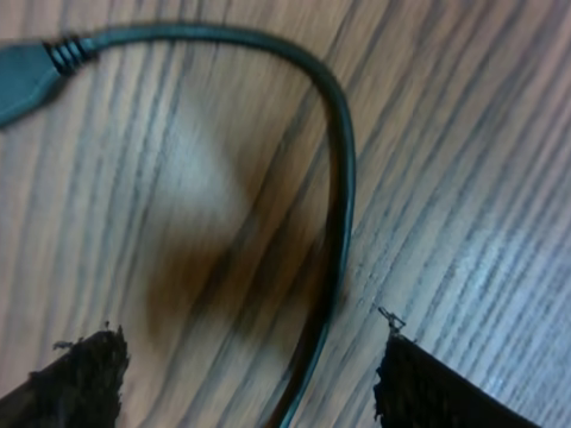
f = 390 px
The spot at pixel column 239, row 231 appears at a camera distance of 4.2 in.
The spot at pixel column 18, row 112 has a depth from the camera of 3.8 in.
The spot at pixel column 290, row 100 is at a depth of 4.0 in.
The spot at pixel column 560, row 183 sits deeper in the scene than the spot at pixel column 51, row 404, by 1.9 in.
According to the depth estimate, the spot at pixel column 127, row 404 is 4.7 in from the camera.
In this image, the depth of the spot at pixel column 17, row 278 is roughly 4.3 in.
